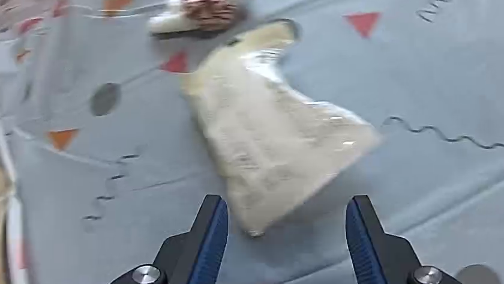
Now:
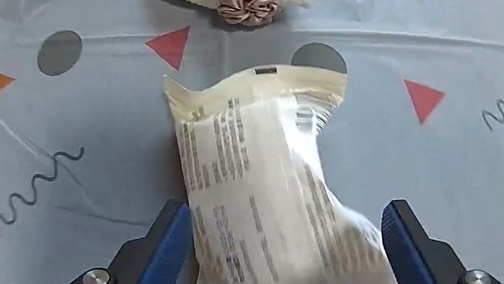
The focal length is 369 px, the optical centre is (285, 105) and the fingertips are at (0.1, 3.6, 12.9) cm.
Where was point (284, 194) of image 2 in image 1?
[265, 106]
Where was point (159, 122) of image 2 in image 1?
[184, 110]
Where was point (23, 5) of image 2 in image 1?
[68, 80]
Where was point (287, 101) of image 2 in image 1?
[250, 54]
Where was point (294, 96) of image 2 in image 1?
[255, 50]
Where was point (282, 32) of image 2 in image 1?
[248, 23]
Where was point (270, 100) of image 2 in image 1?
[239, 58]
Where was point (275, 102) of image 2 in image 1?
[242, 58]
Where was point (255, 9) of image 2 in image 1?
[218, 13]
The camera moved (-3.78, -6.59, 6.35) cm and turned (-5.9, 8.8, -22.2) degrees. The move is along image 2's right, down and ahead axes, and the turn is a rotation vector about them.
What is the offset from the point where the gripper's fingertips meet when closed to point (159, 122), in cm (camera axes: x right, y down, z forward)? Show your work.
Same point in image 1: (184, 110)
Lens distortion: small
Corrected for the turn = (184, 110) rotated by (5.9, -8.8, 22.2) degrees = (134, 19)
Shift in y = 19 - 122 = -103 px
Pixels from centre = 19 - 105 = -86 px
Depth = (focal length * move down - pixels from centre * move ahead) / shift = (369 * (-6.59) - (-86) * 6.35) / (-103) = (-2431.71 - (-546.1)) / (-103) = -1885.61 / (-103) = 18.3 cm
Right of the camera ≈ -6.5 cm
Down from the camera ≈ 0.9 cm
From the fingertips = (right, down, depth) - fingertips = (-6.5, 0.9, 18.3) - (0.1, 3.6, 12.9) = (-6.6, -2.7, 5.4) cm
Would the fingertips close on that exact spot? no
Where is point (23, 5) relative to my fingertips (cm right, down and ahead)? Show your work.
Same point in image 1: (68, 80)
Lens distortion: noticeable, but triangulation still works here
Corrected for the turn = (68, 80) rotated by (5.9, -8.8, 22.2) degrees = (16, -66)
Shift in y = -66 - 5 = -71 px
Pixels from centre = -66 - 105 = -171 px
Depth = (focal length * move down - pixels from centre * move ahead) / shift = (369 * (-6.59) - (-171) * 6.35) / (-71) = (-2431.71 - (-1085.85)) / (-71) = -1345.86 / (-71) = 19.0 cm
Right of the camera ≈ -17.2 cm
Down from the camera ≈ -6.5 cm
From the fingertips = (right, down, depth) - fingertips = (-17.2, -6.5, 19.0) - (0.1, 3.6, 12.9) = (-17.3, -10.1, 6.1) cm
Would the fingertips close on that exact spot? no
